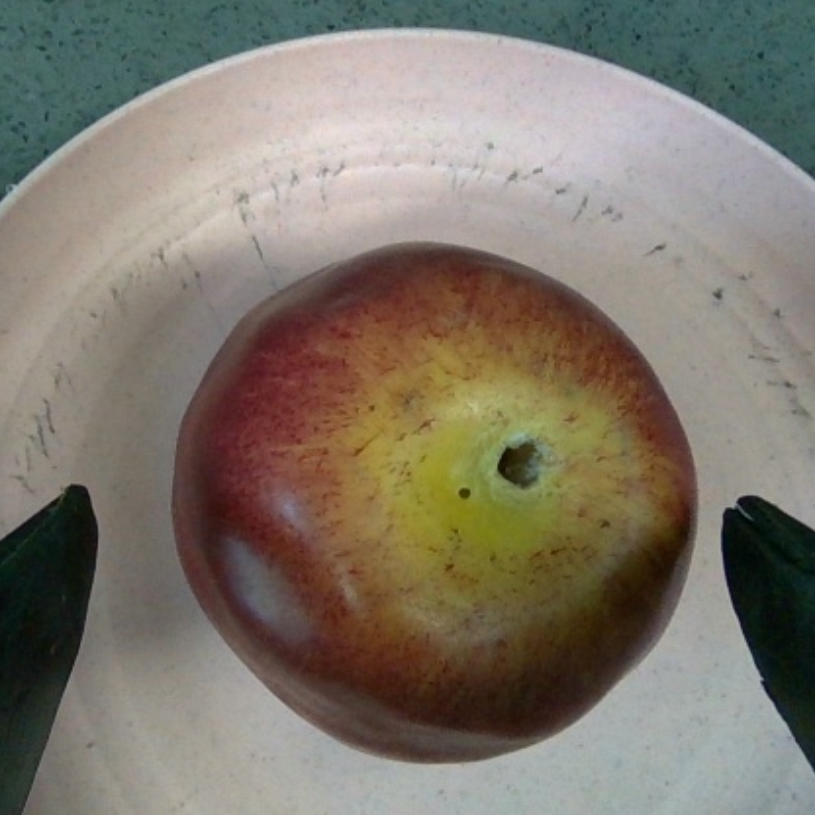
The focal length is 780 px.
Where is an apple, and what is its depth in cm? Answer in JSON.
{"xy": [435, 471], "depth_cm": 9.5}
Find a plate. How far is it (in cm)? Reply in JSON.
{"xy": [51, 359], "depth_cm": 16.0}
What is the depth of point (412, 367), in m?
0.099
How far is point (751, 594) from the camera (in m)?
0.094
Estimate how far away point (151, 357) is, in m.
0.168
